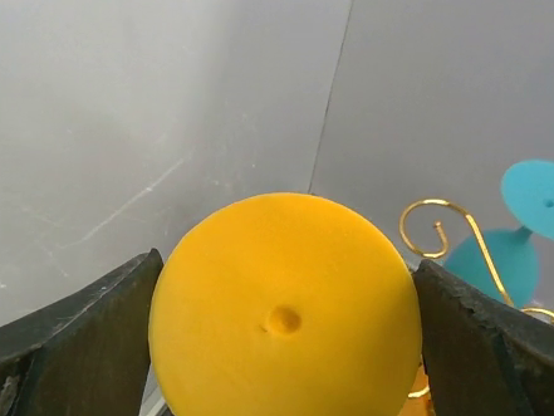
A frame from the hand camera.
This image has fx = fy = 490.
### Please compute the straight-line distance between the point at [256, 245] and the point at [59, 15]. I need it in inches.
6.0 inches

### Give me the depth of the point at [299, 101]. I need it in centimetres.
53.1 centimetres

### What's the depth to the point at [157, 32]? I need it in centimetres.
27.9 centimetres

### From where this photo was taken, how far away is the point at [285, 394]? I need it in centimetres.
12.7 centimetres

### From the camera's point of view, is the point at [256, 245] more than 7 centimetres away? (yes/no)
yes

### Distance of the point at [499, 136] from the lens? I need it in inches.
20.9 inches

